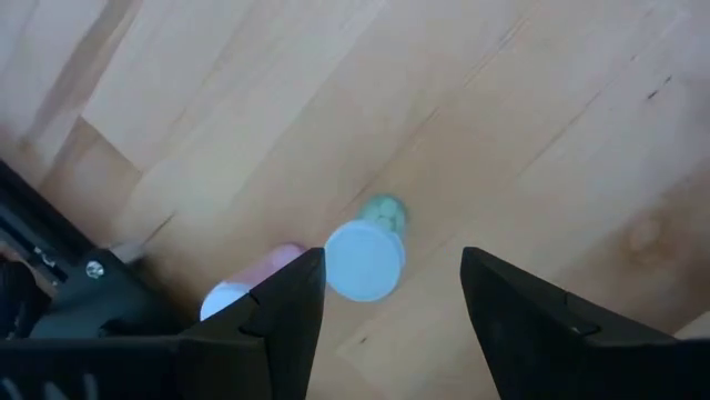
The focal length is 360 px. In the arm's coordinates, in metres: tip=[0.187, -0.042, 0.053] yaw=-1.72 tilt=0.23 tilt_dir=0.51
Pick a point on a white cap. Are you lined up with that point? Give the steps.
White cap: pixel (366, 257)
Where the gripper would land: (392, 259)
Gap right in the picture: about -0.008 m
Gap up in the picture: about 0.000 m
Picture right, in the arm's axes = (cos(yaw), sin(yaw)) = (cos(-1.72), sin(-1.72)) = (-0.149, -0.989)
Picture up, in the arm's axes = (-sin(yaw), cos(yaw)) = (0.989, -0.149)
Move = gap right * picture right + gap up * picture up = -0.008 * (-0.149, -0.989) + 0.000 * (0.989, -0.149) = (0.001, 0.008) m
New position = tip + move = (0.187, -0.042) + (0.001, 0.008) = (0.188, -0.034) m
Length of the move = sqrt(0.001^2 + 0.008^2) = 0.008 m
Lined up (within 0.02 m)? 0.008 < 0.02, so yes
